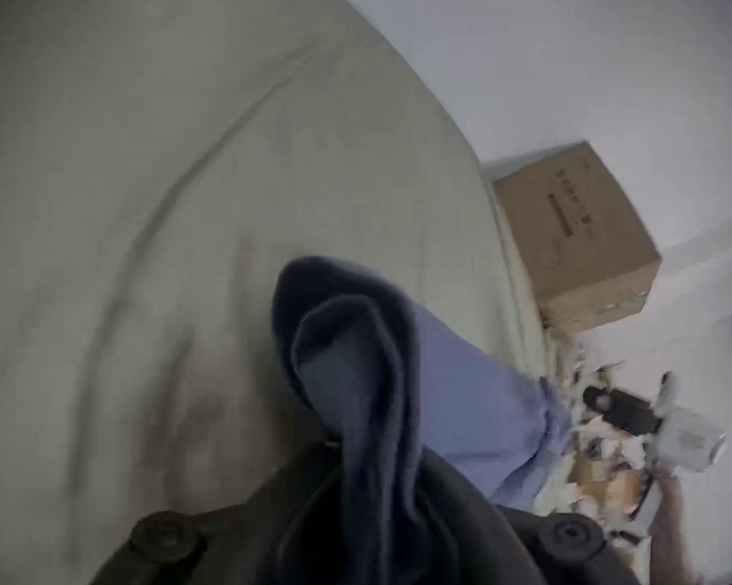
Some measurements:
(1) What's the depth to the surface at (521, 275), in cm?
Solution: 71.7cm
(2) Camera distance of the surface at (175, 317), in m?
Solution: 0.075m
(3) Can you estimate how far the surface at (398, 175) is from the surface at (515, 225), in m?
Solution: 0.931m
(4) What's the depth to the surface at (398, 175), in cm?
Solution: 24.1cm
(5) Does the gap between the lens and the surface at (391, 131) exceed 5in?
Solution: yes
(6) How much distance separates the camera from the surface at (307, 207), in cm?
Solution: 13.7cm
